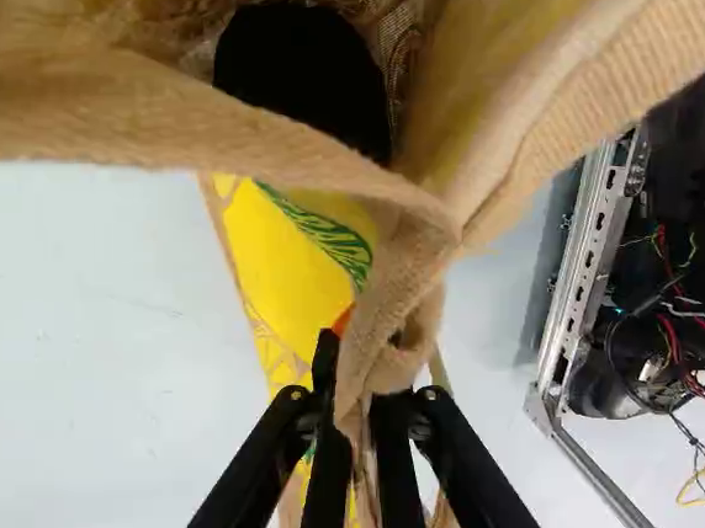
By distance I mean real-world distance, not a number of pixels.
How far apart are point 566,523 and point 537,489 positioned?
0.255m

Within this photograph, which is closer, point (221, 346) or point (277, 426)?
point (277, 426)

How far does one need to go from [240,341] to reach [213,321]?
1.80 inches

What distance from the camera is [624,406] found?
0.390 metres

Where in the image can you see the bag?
(401, 275)

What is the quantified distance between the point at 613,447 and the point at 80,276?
3.519ft

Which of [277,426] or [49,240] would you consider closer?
[277,426]

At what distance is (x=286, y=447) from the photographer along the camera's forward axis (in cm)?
11.5

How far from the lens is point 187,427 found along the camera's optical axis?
44.5 centimetres

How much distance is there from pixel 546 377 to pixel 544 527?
0.668m

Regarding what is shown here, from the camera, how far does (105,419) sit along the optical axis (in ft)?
1.367

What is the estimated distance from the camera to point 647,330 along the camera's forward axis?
354 millimetres

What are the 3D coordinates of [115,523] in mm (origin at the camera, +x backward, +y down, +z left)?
(-490, 452, 412)

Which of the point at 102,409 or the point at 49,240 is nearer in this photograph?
the point at 49,240

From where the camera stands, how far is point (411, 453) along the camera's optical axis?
0.099m

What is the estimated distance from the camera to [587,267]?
377 mm

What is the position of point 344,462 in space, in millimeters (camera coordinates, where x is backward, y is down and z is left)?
(-97, 67, 3)

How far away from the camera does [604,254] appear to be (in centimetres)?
36.1
